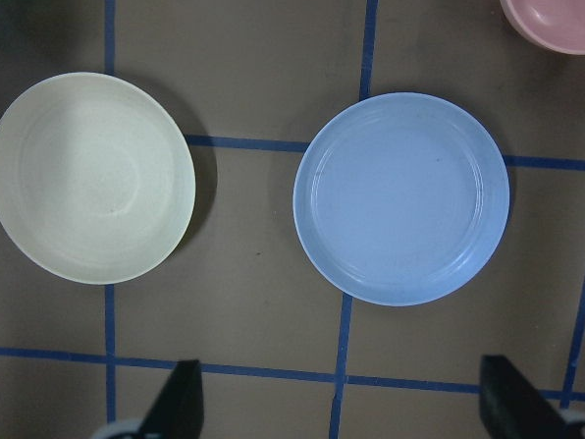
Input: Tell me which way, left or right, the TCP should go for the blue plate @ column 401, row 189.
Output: Right.
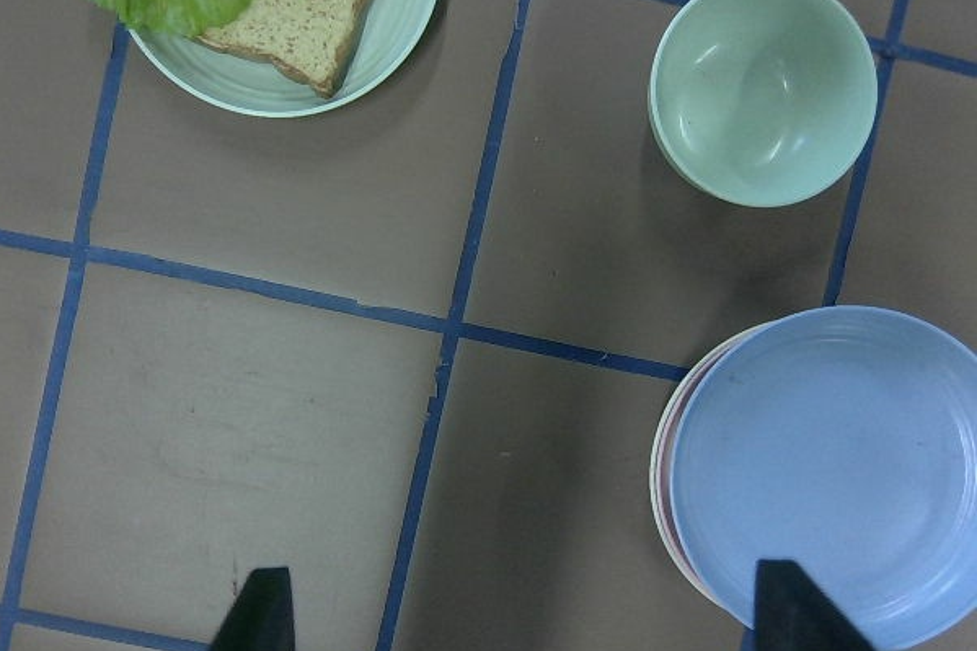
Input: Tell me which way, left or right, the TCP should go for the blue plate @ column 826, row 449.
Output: Right.
